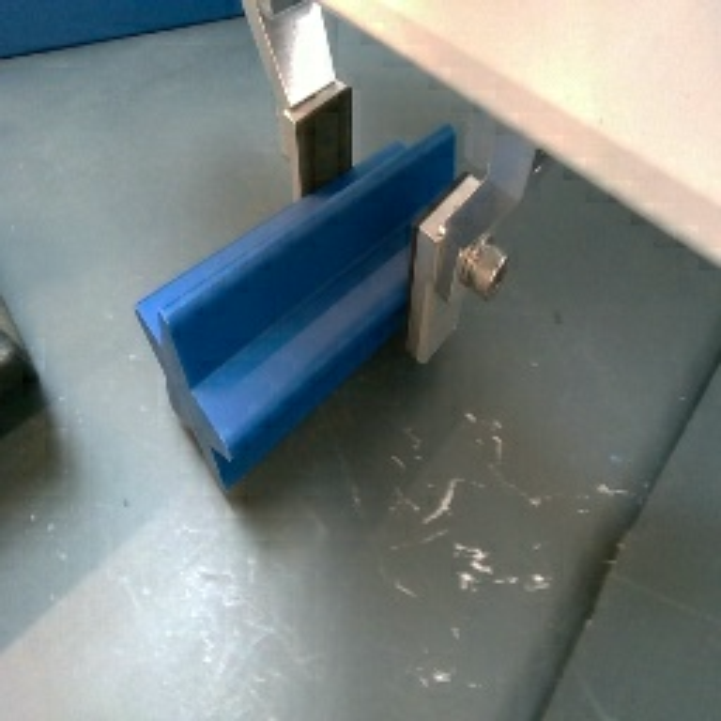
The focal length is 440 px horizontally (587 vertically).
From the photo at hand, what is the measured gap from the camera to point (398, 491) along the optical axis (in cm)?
12.7

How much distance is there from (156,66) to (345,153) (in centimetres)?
15.0

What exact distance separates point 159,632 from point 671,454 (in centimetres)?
14.5

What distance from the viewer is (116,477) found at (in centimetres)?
12.3

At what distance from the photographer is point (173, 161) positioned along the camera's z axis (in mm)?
191

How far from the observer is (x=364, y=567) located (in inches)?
4.59

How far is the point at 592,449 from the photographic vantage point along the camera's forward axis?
14.0cm

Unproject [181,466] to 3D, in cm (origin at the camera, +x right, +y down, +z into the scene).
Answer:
(-4.9, 2.3, 12.6)

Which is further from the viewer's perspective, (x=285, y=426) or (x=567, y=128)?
(x=285, y=426)

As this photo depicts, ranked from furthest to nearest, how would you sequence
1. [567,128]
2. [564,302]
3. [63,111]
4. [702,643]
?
[63,111] → [564,302] → [702,643] → [567,128]

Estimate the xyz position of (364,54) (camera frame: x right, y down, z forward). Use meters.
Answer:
(0.007, -0.132, 0.251)

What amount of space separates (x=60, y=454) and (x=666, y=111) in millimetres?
147

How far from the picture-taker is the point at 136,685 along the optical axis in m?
0.100

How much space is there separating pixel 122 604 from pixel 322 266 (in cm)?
8.1

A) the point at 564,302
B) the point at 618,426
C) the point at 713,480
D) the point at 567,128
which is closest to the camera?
the point at 567,128

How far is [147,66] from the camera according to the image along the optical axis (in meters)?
0.227

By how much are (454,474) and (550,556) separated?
0.031m

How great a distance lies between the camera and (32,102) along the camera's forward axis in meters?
0.203

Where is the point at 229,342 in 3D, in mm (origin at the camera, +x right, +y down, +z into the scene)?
(-29, -3, 104)

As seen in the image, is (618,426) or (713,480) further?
(618,426)

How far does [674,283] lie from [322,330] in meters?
0.159

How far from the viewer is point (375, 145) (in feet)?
0.687

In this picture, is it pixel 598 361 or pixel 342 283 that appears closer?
pixel 342 283
